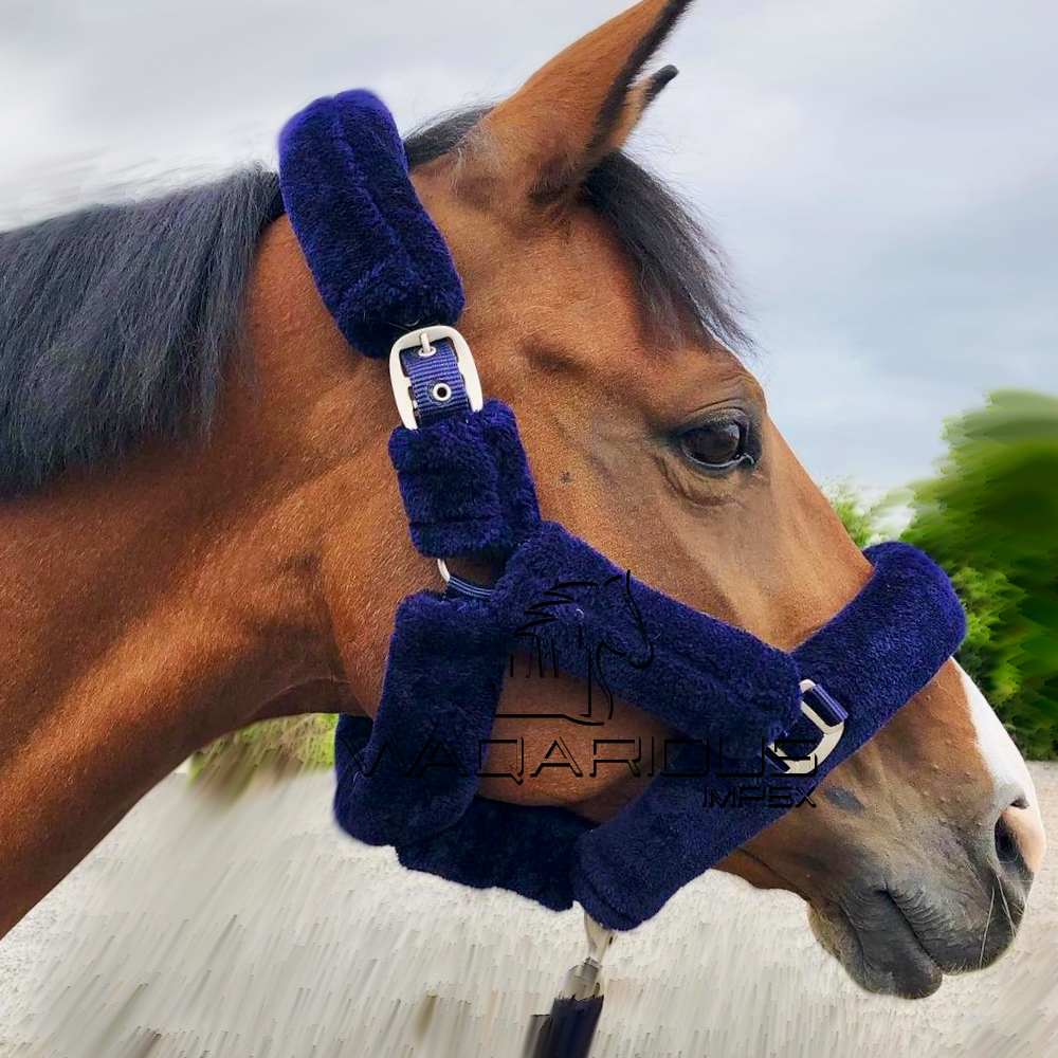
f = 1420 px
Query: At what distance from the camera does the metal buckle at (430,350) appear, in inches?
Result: I'd say 30.5 inches.
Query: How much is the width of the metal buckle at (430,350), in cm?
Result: 4.6 centimeters
